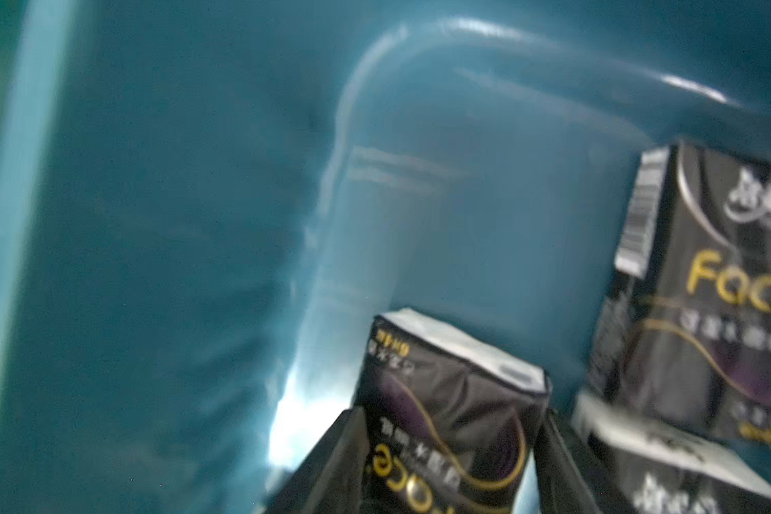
- The black pack at (744, 237): how far in front of the fingers, along the direction the hand points?
- 1.3 cm
- Determine the left-right offset of the black pack at (744, 237) from the fingertips.
[A] left 7.4 cm
[B] right 7.4 cm
- B
- by how far is the black pack at (744, 237) above or below the gripper axis in the wrist cam image
[A] up 5.1 cm
[B] down 5.1 cm
- A
